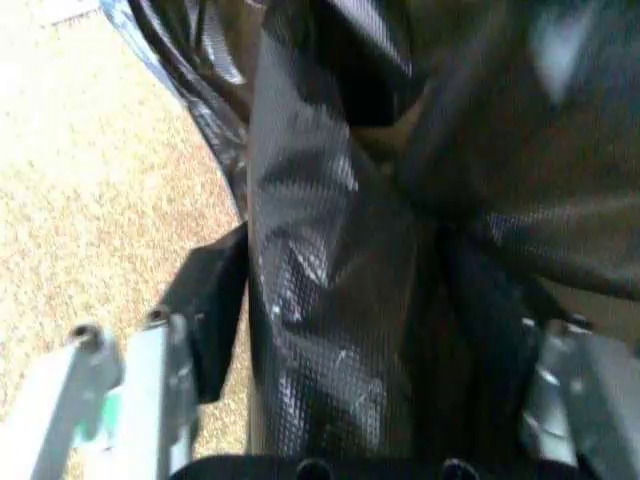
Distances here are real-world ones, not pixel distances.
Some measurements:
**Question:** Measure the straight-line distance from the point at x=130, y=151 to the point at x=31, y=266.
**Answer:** ~0.114 metres.

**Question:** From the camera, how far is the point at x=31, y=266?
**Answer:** ~0.283 metres.

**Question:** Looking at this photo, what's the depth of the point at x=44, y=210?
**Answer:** ~0.293 metres.

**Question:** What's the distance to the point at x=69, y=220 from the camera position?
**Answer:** ~0.298 metres.

